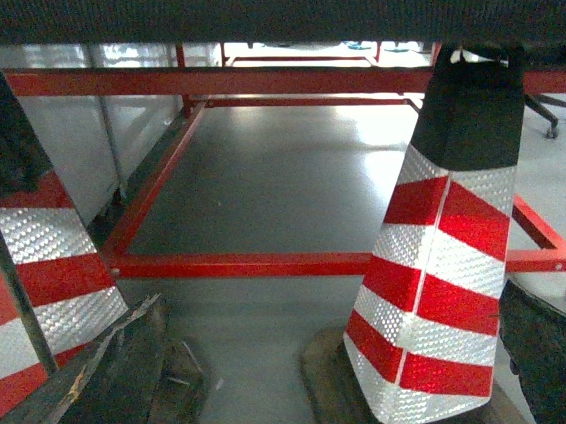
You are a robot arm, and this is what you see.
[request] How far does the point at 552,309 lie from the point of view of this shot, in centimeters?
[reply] ~8.4 cm
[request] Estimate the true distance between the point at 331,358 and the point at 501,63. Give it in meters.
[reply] ~0.615 m
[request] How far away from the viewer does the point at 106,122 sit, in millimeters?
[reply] ~1227 mm
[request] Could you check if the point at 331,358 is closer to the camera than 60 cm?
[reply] no
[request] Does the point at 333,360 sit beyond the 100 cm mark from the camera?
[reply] no
